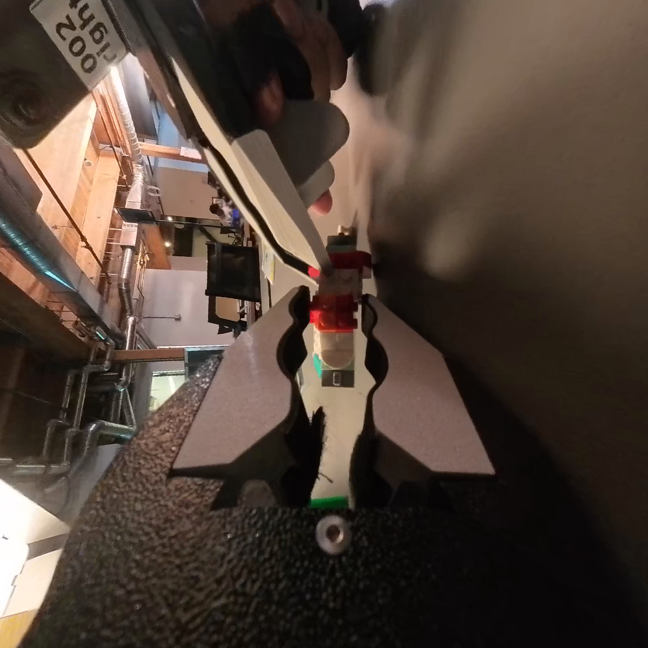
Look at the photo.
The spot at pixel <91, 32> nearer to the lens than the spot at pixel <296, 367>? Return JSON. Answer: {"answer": false}
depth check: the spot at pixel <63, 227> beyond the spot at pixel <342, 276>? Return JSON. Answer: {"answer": true}
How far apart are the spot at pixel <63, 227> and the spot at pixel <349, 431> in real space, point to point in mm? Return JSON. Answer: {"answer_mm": 5534}
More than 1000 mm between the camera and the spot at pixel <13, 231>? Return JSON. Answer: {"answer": true}
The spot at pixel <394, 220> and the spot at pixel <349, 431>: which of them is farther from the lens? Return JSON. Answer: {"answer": "spot at pixel <349, 431>"}
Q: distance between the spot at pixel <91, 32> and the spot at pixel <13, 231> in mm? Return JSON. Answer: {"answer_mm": 3763}
